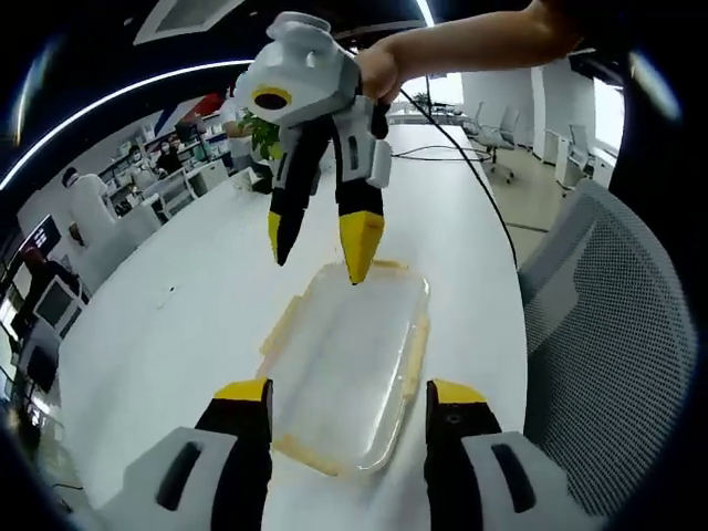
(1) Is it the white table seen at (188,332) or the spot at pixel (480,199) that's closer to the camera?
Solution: The white table seen at (188,332).
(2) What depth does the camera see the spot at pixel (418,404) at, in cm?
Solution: 17.9 centimetres.
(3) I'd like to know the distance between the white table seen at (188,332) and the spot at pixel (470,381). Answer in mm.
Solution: 372 millimetres.
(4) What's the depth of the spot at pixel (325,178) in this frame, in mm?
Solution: 668 millimetres.
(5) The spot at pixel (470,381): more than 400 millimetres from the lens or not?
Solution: No.
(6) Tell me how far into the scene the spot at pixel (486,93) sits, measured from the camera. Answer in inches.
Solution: 131.9 inches.
